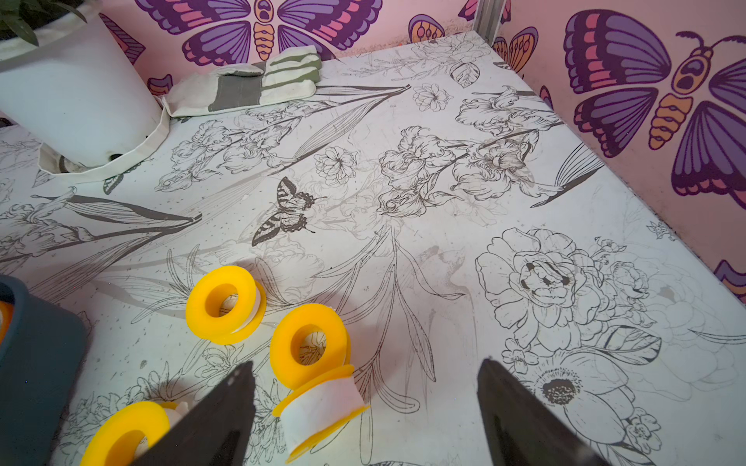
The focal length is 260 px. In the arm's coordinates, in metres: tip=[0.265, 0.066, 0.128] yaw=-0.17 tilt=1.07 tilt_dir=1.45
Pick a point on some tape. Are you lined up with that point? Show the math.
Tape: at (143, 419)
Spot straight below the gripper: (382, 402)
Error right in the picture ≈ -0.163 m
Error up in the picture ≈ -0.013 m
Picture right, in the arm's axes = (cos(yaw), sin(yaw)) = (cos(-0.17), sin(-0.17)) = (0.986, -0.169)
Picture up, in the arm's axes = (-sin(yaw), cos(yaw)) = (0.169, 0.986)
Move = error right × picture right + error up × picture up = -0.163 × (0.986, -0.169) + (-0.013) × (0.169, 0.986) = (-0.163, 0.015) m
Goal = tip + move = (0.265, 0.066) + (-0.163, 0.015) = (0.102, 0.081) m
Distance to move = √((-0.163)² + 0.015²) = 0.164 m
Lined up (within 0.02 m)? 0.164 ≥ 0.02, so no
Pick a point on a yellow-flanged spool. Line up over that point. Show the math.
Yellow-flanged spool: at (229, 329)
Spot straight below the gripper: (382, 402)
Error right in the picture ≈ -0.118 m
Error up in the picture ≈ 0.044 m
Picture right, in the arm's axes = (cos(yaw), sin(yaw)) = (cos(-0.17), sin(-0.17)) = (0.986, -0.169)
Picture up, in the arm's axes = (-sin(yaw), cos(yaw)) = (0.169, 0.986)
Move = error right × picture right + error up × picture up = -0.118 × (0.986, -0.169) + 0.044 × (0.169, 0.986) = (-0.109, 0.063) m
Goal = tip + move = (0.265, 0.066) + (-0.109, 0.063) = (0.156, 0.129) m
Distance to move = √((-0.109)² + 0.063²) = 0.126 m
Lined up before the move (within 0.02 m)? 0.126 ≥ 0.02, so no
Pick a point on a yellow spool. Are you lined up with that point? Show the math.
Yellow spool: at (312, 317)
Spot straight below the gripper: (382, 402)
Error right in the picture ≈ -0.052 m
Error up in the picture ≈ 0.051 m
Picture right, in the arm's axes = (cos(yaw), sin(yaw)) = (cos(-0.17), sin(-0.17)) = (0.986, -0.169)
Picture up, in the arm's axes = (-sin(yaw), cos(yaw)) = (0.169, 0.986)
Move = error right × picture right + error up × picture up = -0.052 × (0.986, -0.169) + 0.051 × (0.169, 0.986) = (-0.043, 0.059) m
Goal = tip + move = (0.265, 0.066) + (-0.043, 0.059) = (0.222, 0.125) m
Distance to move = √((-0.043)² + 0.059²) = 0.073 m
Lined up (within 0.02 m)? 0.073 ≥ 0.02, so no
